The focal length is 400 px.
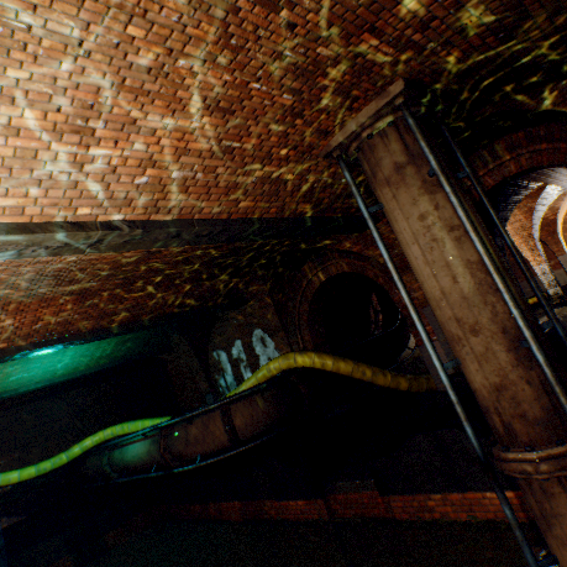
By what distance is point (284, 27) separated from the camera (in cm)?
310

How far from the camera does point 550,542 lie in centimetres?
448

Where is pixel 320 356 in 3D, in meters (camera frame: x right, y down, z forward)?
(0.93, 1.80, 10.27)

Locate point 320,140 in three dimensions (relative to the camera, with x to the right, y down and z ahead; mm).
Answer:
(487, -1916, 5097)

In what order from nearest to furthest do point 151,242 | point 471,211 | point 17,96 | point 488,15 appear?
point 17,96 < point 488,15 < point 471,211 < point 151,242

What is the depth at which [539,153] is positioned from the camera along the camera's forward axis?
733cm

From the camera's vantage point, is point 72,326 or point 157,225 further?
point 72,326

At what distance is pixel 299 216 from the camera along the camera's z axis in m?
6.73

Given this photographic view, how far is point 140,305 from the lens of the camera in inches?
352

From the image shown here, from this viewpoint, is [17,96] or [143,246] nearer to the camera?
[17,96]

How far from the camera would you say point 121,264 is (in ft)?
21.9

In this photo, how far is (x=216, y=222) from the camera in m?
5.46

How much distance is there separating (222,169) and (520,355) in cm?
393

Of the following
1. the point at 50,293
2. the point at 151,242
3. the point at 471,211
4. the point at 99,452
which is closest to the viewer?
the point at 471,211

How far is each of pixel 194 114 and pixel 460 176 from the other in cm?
360

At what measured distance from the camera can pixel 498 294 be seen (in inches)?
176

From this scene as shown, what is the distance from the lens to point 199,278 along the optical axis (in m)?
9.22

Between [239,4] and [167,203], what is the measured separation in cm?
247

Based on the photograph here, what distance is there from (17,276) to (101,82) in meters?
3.86

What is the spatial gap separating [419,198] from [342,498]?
7.29m

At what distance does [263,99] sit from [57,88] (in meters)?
1.88

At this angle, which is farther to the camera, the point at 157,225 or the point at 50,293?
the point at 50,293

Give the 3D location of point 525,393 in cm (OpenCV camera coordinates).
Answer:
(255, 114, 431)
